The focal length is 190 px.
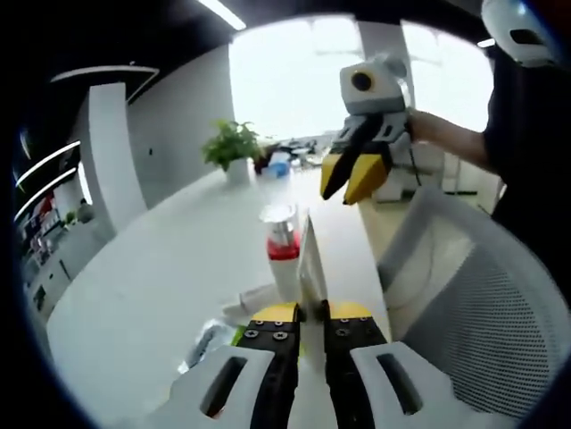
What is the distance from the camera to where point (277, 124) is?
7.007ft

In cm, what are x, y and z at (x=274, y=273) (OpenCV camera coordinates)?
(-3.2, 5.9, 20.1)

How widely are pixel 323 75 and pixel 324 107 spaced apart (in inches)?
17.46

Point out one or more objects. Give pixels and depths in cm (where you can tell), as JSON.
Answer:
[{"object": "white counter", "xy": [161, 267], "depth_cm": 37.8}, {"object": "potted plant", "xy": [233, 148], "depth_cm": 90.3}, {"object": "thin white panel", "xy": [312, 260]}, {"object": "bottle", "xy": [283, 255], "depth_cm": 18.7}]

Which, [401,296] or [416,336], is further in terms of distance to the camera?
[401,296]

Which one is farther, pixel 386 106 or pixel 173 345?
pixel 173 345

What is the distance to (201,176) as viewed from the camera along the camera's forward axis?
7.889 ft

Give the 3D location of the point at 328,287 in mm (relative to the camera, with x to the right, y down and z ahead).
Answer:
(41, 109, 294)

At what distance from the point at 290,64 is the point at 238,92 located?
746mm

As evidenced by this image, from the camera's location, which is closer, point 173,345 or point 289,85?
point 173,345

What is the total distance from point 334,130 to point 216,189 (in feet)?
5.75

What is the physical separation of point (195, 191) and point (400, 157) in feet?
3.73

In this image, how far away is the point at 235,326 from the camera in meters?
0.24

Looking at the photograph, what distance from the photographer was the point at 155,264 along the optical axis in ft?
1.29

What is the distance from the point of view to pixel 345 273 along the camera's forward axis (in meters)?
0.32

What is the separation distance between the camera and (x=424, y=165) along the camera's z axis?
6.103 feet

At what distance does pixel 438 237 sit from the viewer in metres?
0.22

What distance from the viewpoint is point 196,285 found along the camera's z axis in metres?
0.32
